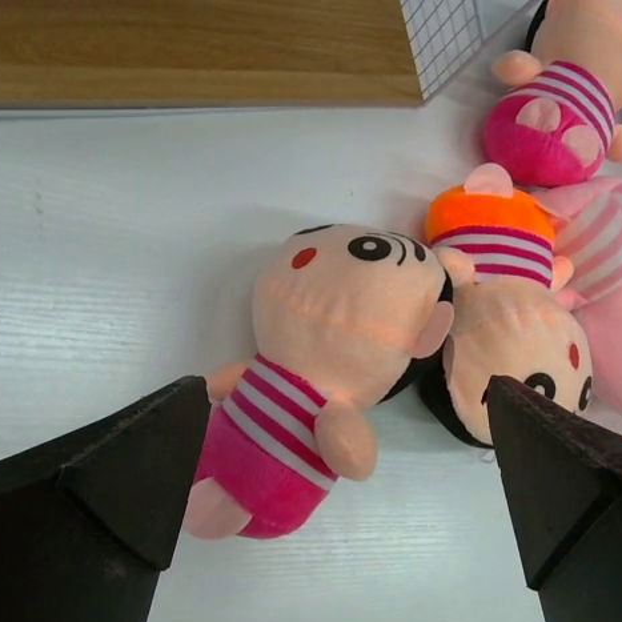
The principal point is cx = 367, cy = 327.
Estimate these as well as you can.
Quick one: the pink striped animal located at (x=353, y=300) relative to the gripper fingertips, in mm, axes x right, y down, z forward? (0, -28, 87)
